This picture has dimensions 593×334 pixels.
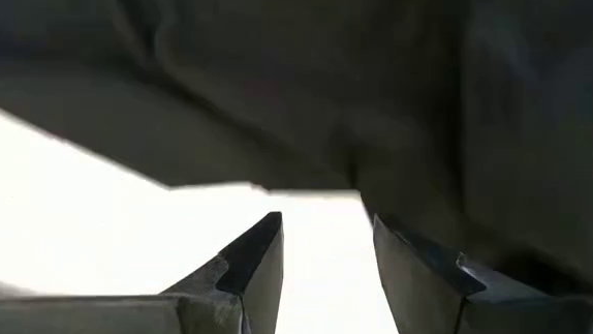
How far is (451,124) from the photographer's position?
0.162m

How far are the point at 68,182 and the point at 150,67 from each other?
105 millimetres

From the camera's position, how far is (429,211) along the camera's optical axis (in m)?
0.175

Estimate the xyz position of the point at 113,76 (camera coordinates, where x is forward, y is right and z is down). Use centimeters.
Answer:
(18.9, -10.4, -5.1)

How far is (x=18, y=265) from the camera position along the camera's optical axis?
0.257 m

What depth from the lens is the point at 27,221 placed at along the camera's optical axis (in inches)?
9.51

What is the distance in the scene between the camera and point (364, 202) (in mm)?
182

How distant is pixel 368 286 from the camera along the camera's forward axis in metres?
0.200

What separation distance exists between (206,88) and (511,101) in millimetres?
146

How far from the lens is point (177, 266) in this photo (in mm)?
224

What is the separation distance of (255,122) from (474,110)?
0.107 meters

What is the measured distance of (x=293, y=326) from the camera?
0.717ft

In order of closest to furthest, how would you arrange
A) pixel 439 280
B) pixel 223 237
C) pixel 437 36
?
pixel 439 280 → pixel 437 36 → pixel 223 237

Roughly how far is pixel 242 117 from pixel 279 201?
0.052 metres

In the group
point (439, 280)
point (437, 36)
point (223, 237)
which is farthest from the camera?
point (223, 237)

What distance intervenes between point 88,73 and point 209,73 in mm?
76

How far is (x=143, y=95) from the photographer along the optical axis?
0.621 ft

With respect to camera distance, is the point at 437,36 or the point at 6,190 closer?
the point at 437,36

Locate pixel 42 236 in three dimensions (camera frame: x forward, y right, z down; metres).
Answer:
(0.242, -0.186, 0.051)

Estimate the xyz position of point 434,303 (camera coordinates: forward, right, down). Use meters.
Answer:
(0.067, 0.028, 0.028)

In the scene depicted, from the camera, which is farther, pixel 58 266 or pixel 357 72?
pixel 58 266

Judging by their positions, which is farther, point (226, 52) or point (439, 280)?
point (226, 52)

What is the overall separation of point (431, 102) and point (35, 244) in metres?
0.287
